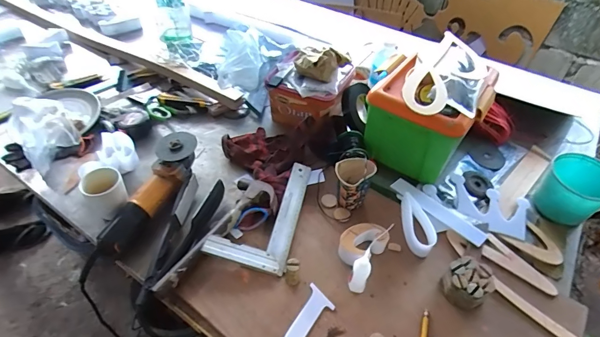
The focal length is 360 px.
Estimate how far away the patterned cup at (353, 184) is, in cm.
74.4
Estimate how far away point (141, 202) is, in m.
0.693
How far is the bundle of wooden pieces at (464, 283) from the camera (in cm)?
62.7
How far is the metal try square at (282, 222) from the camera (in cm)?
72.6
